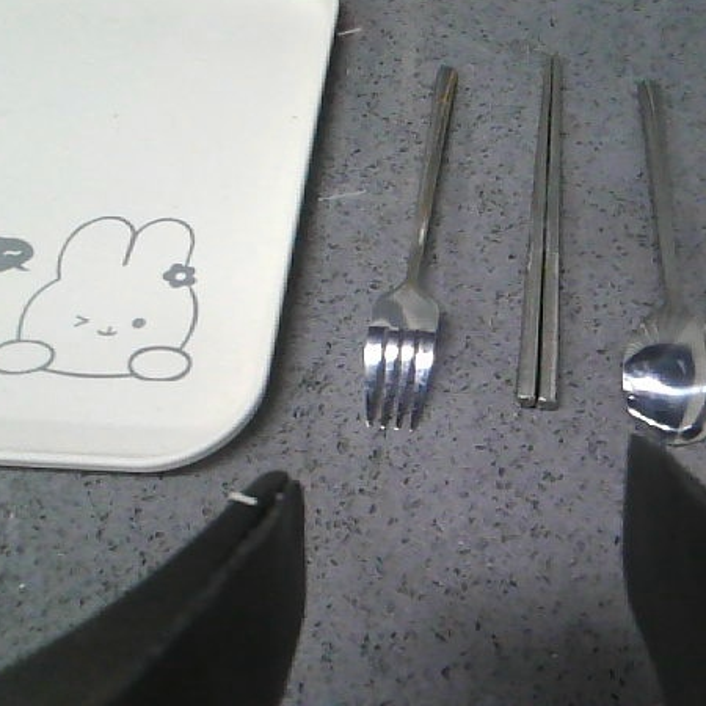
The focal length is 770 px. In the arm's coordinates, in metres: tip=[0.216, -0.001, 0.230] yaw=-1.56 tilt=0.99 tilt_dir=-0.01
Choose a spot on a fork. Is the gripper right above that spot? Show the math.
Fork: at (403, 325)
Where the gripper would land: (464, 684)
Offset right in the image ~ -0.019 m
Offset up in the image ~ 0.114 m
Image right, in the arm's axes = (cos(yaw), sin(yaw)) = (cos(-1.56), sin(-1.56)) = (0.011, -1.000)
Image up, in the arm's axes = (-sin(yaw), cos(yaw)) = (1.000, 0.011)
Move = offset right * image right + offset up * image up = -0.019 * (0.011, -1.000) + 0.114 * (1.000, 0.011) = (0.114, 0.020) m
Target = tip + move = (0.216, -0.001) + (0.114, 0.020) = (0.330, 0.019) m
Length of the move = sqrt(0.114**2 + 0.020**2) = 0.116 m
Lined up (within 0.02 m)? 0.116 >= 0.02, so no
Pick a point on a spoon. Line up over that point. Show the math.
Spoon: at (675, 375)
Where the gripper would land: (464, 684)
Offset right in the image ~ 0.076 m
Offset up in the image ~ 0.096 m
Image right, in the arm's axes = (cos(yaw), sin(yaw)) = (cos(-1.56), sin(-1.56)) = (0.011, -1.000)
Image up, in the arm's axes = (-sin(yaw), cos(yaw)) = (1.000, 0.011)
Move = offset right * image right + offset up * image up = 0.076 * (0.011, -1.000) + 0.096 * (1.000, 0.011) = (0.097, -0.075) m
Target = tip + move = (0.216, -0.001) + (0.097, -0.075) = (0.313, -0.076) m
Length of the move = sqrt(0.097**2 + (-0.075)**2) = 0.123 m
Lined up before moving (within 0.02 m)? 0.123 >= 0.02, so no
